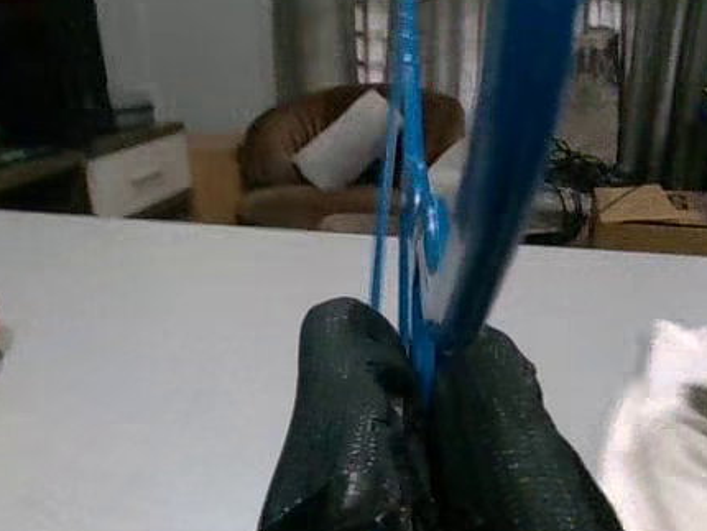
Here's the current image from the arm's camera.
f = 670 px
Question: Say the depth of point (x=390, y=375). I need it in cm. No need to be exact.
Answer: 7 centimetres

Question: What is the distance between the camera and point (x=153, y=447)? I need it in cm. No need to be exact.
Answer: 41 centimetres

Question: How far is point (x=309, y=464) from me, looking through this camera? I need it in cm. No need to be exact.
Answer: 6 centimetres

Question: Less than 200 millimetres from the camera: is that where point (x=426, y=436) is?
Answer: Yep

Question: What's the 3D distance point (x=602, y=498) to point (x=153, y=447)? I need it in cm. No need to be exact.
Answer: 39 centimetres

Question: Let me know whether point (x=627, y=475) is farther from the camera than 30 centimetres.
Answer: Yep

